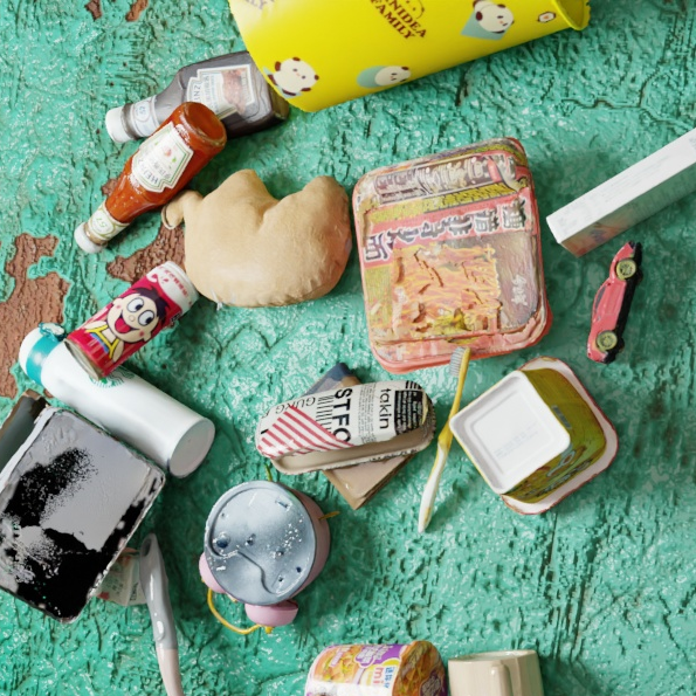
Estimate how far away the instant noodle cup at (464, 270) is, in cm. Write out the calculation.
Opposite edges: (441, 151), (479, 357)
True span across the line of sight ≈ 18.6 cm
Span in pixels = √((479 - 441)² + (357 - 151)²) = 209 px
Focal length ≈ 1070 px
Distance from the camera = focal length × true span / span in pixels = 1070 × 18.6 / 209 = 95.2 cm
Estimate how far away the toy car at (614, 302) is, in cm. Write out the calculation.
Opposite edges: (630, 241), (598, 362)
True span across the line of sight ≈ 10.6 cm
Span in pixels = √((630 - 598)² + (362 - 241)²) = 125 px
Distance from the camera = focal length × true span / span in pixels = 1070 × 10.6 / 125 = 90.7 cm
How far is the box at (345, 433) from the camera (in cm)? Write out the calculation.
Opposite edges: (254, 445), (433, 408)
True span across the line of sight ≈ 16.7 cm
Span in pixels = √((433 - 254)² + (445 - 408)²) = 183 px
Distance from the camera = focal length × true span / span in pixels = 1070 × 16.7 / 183 = 97.6 cm
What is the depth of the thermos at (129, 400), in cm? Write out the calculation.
Opposite edges: (22, 341), (206, 455)
True span across the line of sight ≈ 22.1 cm
Span in pixels = √((206 - 22)² + (455 - 341)²) = 216 px
Distance from the camera = focal length × true span / span in pixels = 1070 × 22.1 / 216 = 109.5 cm
